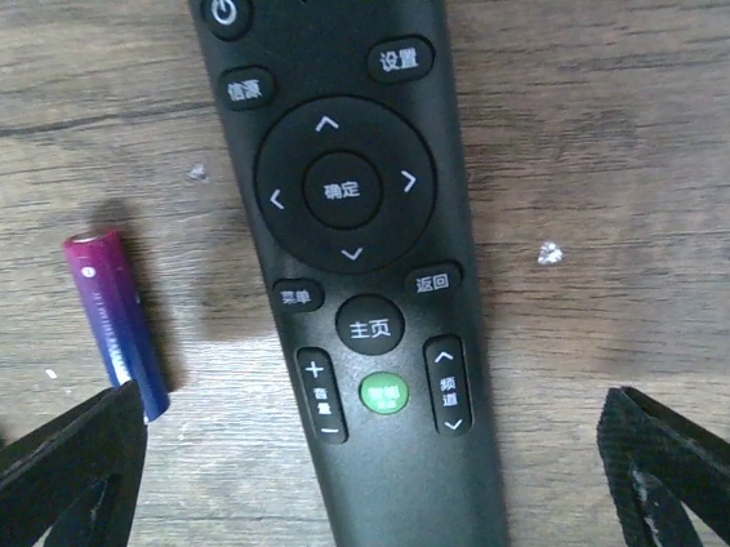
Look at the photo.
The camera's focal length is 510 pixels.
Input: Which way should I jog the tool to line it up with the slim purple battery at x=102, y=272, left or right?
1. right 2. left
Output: 2. left
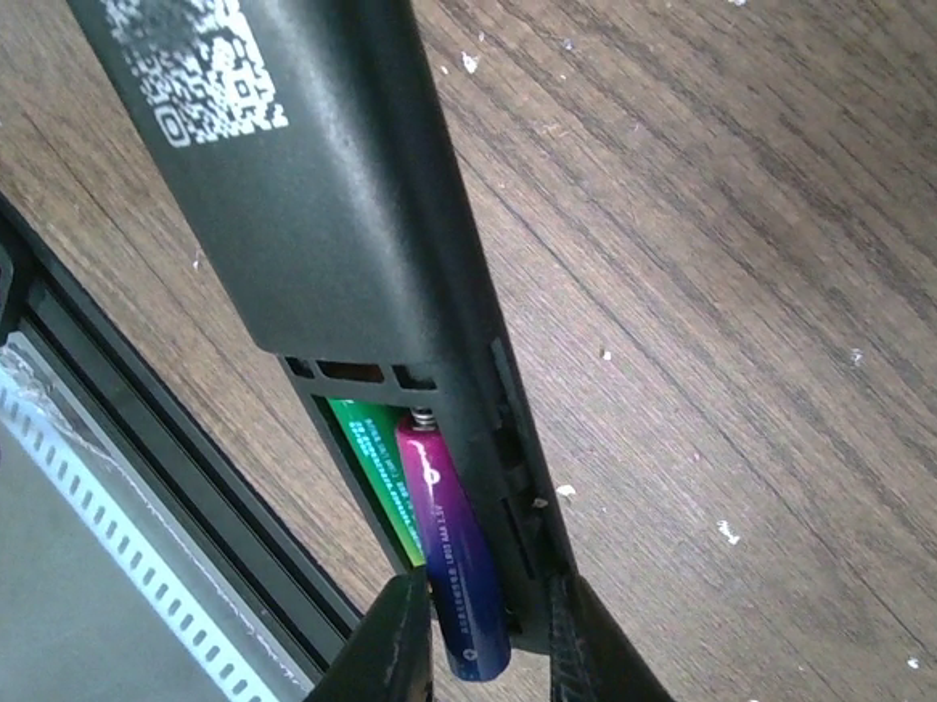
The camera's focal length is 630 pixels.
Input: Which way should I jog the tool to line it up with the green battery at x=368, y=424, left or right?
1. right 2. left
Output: 2. left
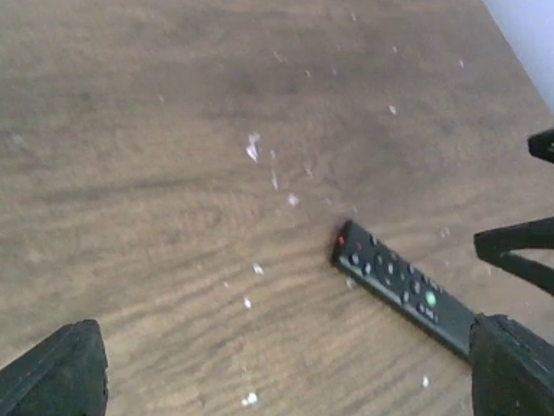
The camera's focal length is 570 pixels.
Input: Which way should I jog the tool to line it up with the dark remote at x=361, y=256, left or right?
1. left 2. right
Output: 2. right
